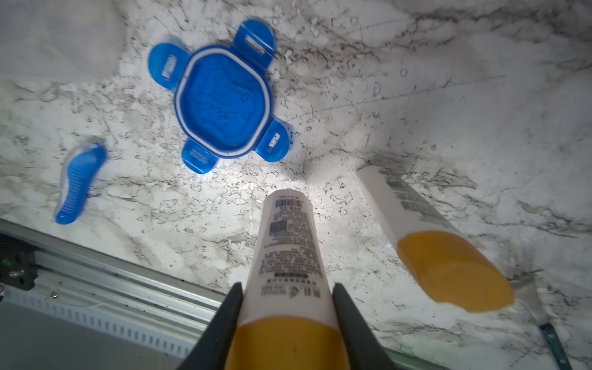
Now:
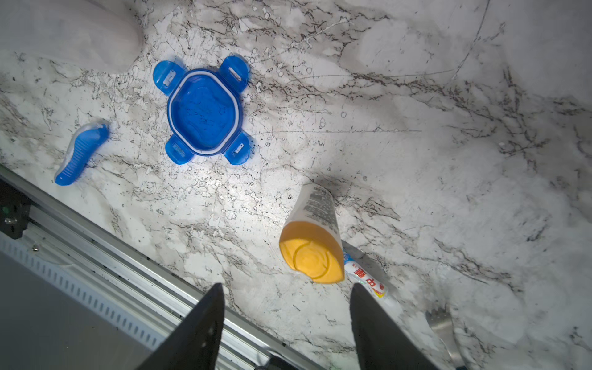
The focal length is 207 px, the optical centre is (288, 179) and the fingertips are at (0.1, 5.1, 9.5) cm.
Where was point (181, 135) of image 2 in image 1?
[198, 138]
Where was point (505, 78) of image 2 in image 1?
out of view
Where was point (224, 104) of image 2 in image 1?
[247, 88]
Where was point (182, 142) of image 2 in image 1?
[200, 146]
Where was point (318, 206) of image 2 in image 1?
[412, 198]
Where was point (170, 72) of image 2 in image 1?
[167, 58]
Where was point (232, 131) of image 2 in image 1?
[263, 120]
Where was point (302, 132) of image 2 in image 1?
[351, 105]
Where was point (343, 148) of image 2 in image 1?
[404, 116]
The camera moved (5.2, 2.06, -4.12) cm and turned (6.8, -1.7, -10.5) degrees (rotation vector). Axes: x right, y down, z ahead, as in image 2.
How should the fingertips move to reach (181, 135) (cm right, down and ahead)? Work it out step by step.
Same point in image 1: (198, 138)
Lens distortion: small
Corrected for the turn = (198, 138) rotated by (-6.8, 1.7, 10.5) degrees = (213, 149)
Parallax in x = 213 - 181 = 32 px
Pixels from centre = 213 - 288 = -75 px
Depth = (focal length · move right - pixels from centre · move ahead) / parallax = (207 · 5.2 - (-75) · (-4.12)) / 32 = (1076.4 - 309) / 32 = 767.4 / 32 = 24.0 cm
Right of the camera ≈ -12.4 cm
Down from the camera ≈ -4.7 cm
From the fingertips = (right, down, depth) - fingertips = (-12.4, -4.7, 24.0) - (0.1, 5.1, 9.5) = (-12.5, -9.8, 14.5) cm
If I closed now, would that point be between the fingertips? no
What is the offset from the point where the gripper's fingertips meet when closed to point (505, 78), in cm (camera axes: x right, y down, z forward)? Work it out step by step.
Same point in image 1: out of view, so can't triangulate
Depth ≈ 18.3 cm
Right of the camera ≈ 19.2 cm
Down from the camera ≈ -8.3 cm
From the fingertips = (right, down, depth) - fingertips = (19.2, -8.3, 18.3) - (0.1, 5.1, 9.5) = (19.1, -13.4, 8.8) cm
If I closed now, would that point be between the fingertips? no
